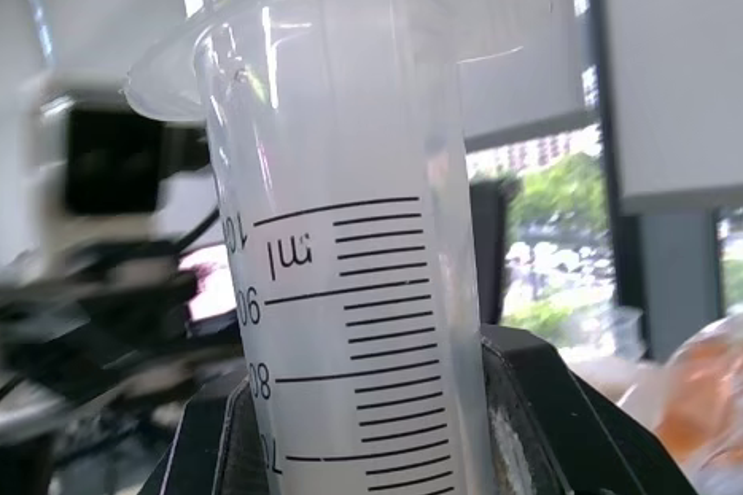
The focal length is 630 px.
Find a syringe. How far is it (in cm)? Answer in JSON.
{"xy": [328, 61], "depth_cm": 7.5}
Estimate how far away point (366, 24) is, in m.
0.075
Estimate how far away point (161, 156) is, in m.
0.219
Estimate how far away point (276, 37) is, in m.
0.076
